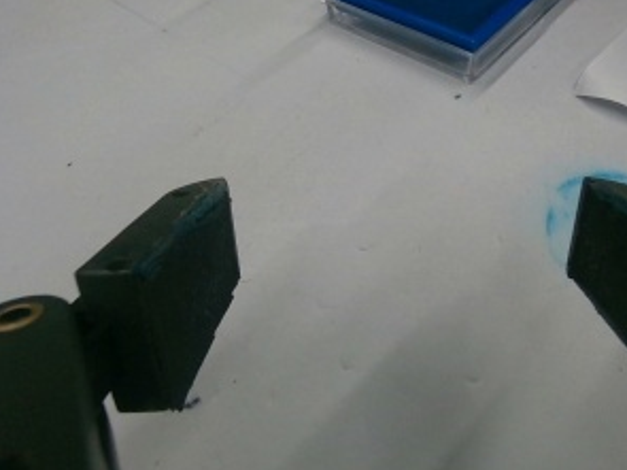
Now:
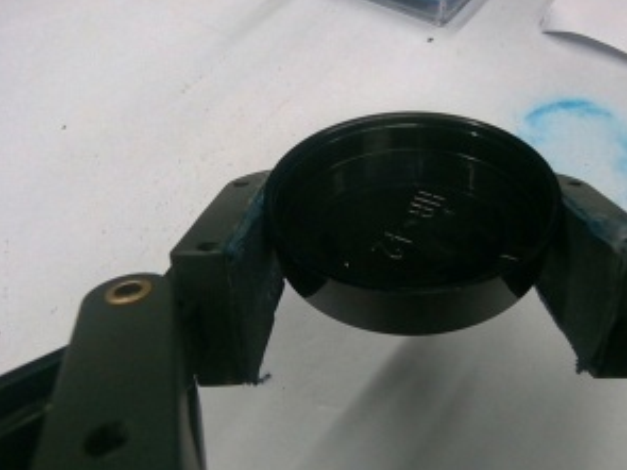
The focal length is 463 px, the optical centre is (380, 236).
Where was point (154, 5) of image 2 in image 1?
[174, 42]
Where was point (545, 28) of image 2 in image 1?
[578, 92]
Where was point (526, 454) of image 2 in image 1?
out of view
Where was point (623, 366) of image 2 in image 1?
on the gripper
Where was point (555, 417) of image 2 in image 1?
out of view
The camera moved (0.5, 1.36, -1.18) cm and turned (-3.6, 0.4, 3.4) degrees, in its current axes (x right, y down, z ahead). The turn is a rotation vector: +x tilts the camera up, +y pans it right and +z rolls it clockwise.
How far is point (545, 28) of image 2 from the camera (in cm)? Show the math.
Same point in image 1: (578, 92)
Lens distortion: small
Corrected for the turn = (578, 92) rotated by (3.6, -0.4, -3.4) degrees = (569, 48)
Parallax in x = 569 - 545 = 24 px
Pixels from centre = 569 - 380 = 189 px
Depth = (focal length * move right - pixels from centre * move ahead) / parallax = (463 * 0.5 - 189 * (-1.18)) / 24 = (231.5 - (-223.02)) / 24 = 454.52 / 24 = 18.9 cm
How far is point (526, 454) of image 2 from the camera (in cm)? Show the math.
Same point in image 1: out of view, so can't triangulate
Estimated depth: about 11.9 cm
